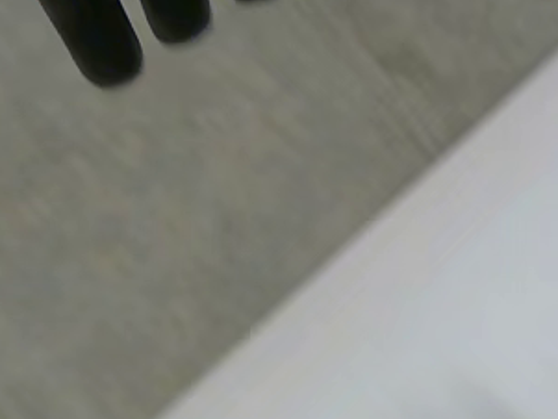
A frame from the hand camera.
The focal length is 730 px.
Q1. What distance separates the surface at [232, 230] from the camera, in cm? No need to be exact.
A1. 72 centimeters

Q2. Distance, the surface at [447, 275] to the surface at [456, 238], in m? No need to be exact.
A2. 0.05 meters

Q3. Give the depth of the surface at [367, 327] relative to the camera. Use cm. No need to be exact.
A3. 57 centimeters

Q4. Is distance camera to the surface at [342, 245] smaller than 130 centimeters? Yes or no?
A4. yes

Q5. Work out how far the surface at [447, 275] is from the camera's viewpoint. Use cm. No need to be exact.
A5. 54 centimeters

